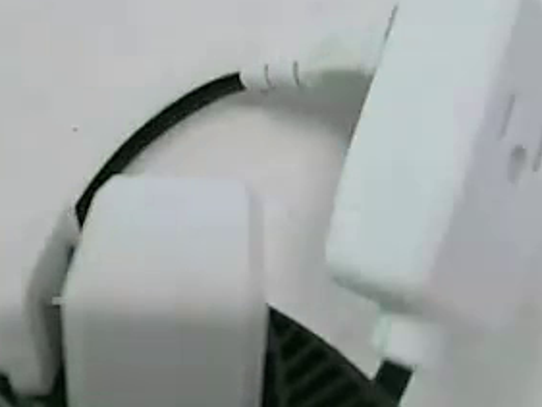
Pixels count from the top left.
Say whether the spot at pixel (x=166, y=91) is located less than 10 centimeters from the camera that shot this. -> no
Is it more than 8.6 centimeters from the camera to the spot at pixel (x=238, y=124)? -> yes
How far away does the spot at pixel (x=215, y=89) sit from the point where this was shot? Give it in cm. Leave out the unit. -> 19.4
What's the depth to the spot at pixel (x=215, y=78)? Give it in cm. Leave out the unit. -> 19.3
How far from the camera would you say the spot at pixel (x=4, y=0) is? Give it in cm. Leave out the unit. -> 22.0
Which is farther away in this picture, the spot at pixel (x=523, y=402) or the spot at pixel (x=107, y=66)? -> spot at pixel (x=107, y=66)
